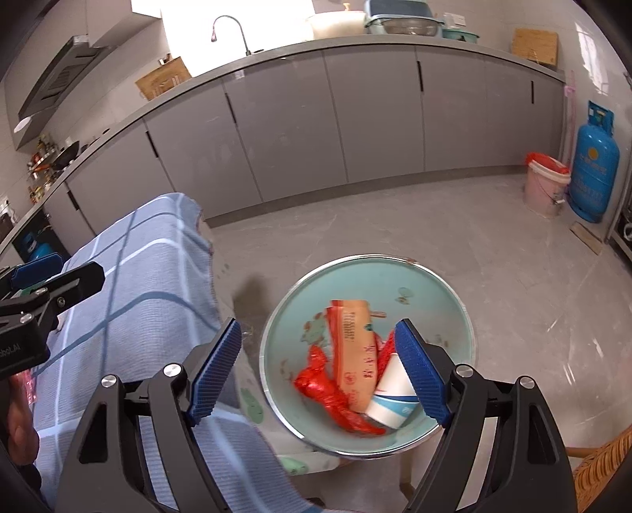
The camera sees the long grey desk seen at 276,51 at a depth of 684 millimetres.
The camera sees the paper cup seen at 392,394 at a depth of 242 millimetres.
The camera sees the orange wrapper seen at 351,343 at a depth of 296 millimetres.
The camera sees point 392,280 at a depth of 294 millimetres.
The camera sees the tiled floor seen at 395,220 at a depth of 984 millimetres.
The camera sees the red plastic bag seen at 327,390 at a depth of 267 millimetres.
